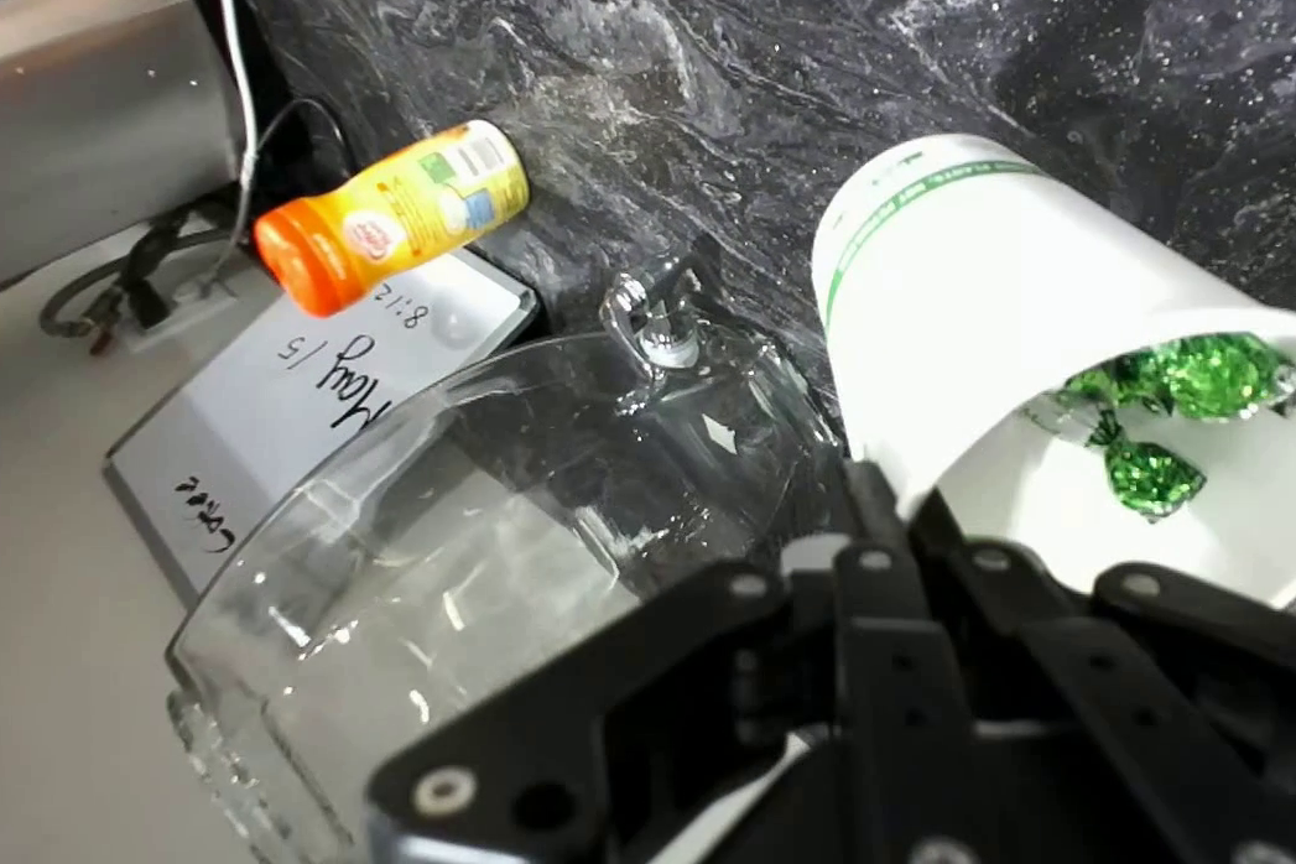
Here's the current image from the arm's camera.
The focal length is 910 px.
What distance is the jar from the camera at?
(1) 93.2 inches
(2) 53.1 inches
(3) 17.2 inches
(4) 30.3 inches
3
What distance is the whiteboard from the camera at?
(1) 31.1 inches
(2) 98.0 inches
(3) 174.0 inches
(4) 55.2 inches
1
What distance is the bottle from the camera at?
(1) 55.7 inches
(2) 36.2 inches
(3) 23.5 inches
3
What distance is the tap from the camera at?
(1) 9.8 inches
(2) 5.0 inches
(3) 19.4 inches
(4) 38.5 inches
3
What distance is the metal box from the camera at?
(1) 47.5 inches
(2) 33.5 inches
2
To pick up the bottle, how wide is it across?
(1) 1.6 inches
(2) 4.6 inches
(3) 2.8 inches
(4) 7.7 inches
3
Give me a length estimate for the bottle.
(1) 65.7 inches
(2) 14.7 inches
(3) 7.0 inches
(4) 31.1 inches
3
